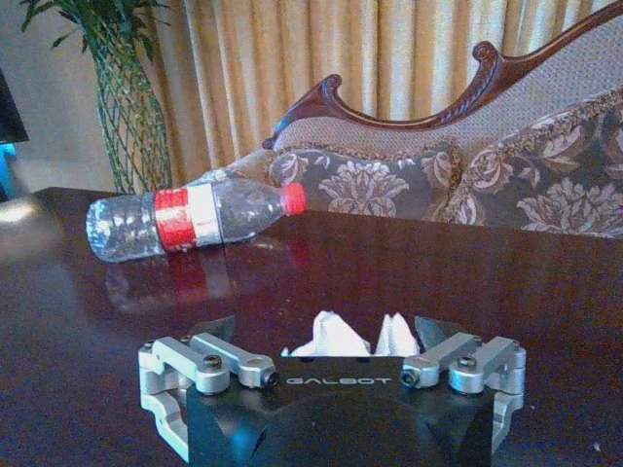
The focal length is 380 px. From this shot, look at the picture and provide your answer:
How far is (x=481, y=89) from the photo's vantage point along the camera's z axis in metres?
1.361

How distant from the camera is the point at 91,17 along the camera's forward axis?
163.5 cm

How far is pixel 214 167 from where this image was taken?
2532mm

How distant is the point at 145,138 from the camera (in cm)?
201.0

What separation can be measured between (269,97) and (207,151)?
1.906 ft

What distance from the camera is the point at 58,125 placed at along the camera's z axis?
7.677 ft

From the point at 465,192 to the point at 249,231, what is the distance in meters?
1.027

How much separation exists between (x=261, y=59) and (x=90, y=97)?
1.211 m

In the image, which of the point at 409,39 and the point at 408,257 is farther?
the point at 409,39

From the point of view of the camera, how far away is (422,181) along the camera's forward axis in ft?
4.260

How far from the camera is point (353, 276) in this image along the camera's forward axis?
318 millimetres

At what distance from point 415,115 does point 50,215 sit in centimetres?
183.4

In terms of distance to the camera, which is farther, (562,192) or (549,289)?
(562,192)

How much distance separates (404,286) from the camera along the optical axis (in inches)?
11.80

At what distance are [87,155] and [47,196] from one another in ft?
7.400

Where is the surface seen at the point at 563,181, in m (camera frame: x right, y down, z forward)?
(0.736, -0.159, 1.089)

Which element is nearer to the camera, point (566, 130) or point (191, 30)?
point (566, 130)

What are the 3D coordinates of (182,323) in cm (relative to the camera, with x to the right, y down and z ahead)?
(-9.2, 6.4, 27.9)

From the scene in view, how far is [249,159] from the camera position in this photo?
1.646m

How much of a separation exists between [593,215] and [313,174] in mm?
871

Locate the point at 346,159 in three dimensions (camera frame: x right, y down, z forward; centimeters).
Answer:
(14.1, -28.4, 140.0)

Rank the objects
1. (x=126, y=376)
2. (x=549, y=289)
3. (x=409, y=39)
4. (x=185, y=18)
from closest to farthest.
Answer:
(x=126, y=376) → (x=549, y=289) → (x=409, y=39) → (x=185, y=18)

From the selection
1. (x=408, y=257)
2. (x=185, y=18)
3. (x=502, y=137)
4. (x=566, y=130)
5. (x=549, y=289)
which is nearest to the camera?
(x=549, y=289)
